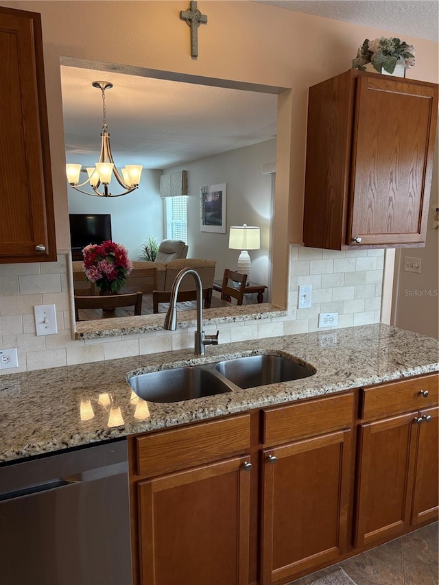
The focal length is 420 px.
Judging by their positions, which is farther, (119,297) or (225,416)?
(119,297)

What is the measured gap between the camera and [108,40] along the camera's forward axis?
5.41ft

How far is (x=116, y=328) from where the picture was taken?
1.84 meters

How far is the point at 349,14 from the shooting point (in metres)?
1.99

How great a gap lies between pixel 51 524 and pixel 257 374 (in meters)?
1.06

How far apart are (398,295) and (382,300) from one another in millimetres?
1513

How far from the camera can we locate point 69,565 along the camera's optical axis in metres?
1.28

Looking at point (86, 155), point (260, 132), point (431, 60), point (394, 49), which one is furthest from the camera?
point (86, 155)

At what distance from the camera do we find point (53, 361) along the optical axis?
1.76m

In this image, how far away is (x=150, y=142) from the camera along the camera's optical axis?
19.0 feet

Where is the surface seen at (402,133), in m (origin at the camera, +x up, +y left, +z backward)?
(0.73, -0.84, -1.92)

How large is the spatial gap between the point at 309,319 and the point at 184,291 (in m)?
1.06

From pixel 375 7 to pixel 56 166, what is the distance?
1.60m

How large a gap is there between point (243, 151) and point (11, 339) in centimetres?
496

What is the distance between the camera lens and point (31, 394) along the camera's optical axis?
1.50 meters

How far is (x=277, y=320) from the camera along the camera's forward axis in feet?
7.19

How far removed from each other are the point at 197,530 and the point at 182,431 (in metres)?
0.39

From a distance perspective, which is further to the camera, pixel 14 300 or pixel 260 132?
pixel 260 132

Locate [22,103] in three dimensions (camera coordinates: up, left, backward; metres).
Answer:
(0.58, 0.61, -1.28)

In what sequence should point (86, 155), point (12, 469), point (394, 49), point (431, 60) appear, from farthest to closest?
point (86, 155), point (431, 60), point (394, 49), point (12, 469)

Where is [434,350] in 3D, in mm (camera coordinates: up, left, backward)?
(-274, -1022, -1987)

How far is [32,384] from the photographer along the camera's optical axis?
5.22ft
